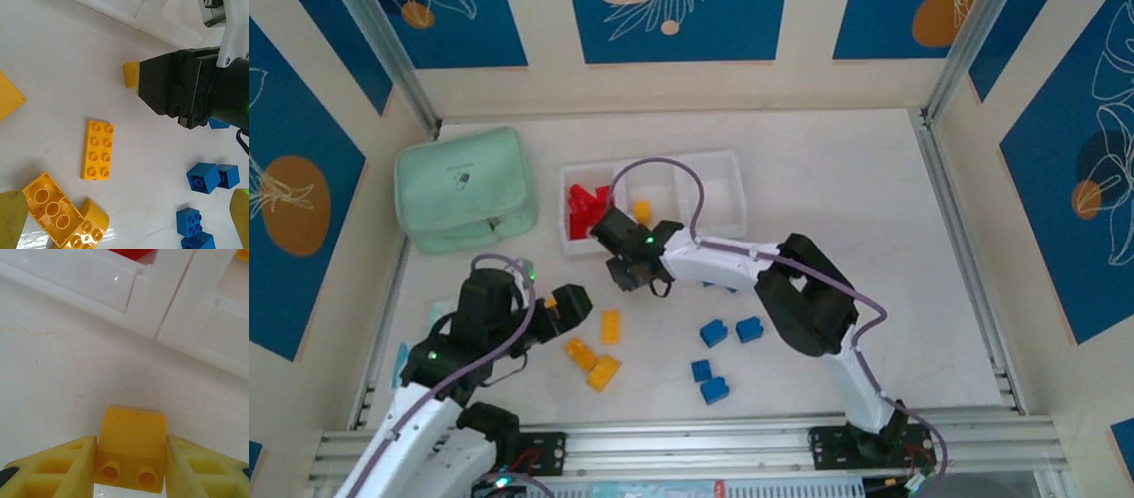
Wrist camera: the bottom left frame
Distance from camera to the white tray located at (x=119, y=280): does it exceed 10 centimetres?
Nope
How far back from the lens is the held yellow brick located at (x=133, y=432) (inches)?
The depth is 3.8 inches.
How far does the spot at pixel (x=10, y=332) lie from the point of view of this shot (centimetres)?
The spot at pixel (x=10, y=332) sits about 12.3 centimetres away.
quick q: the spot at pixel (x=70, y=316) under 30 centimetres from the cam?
Yep
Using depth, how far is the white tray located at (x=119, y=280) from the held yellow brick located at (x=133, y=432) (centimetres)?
6.7 centimetres or so.
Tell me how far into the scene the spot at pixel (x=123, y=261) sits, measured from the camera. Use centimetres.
7.4 centimetres, roughly.
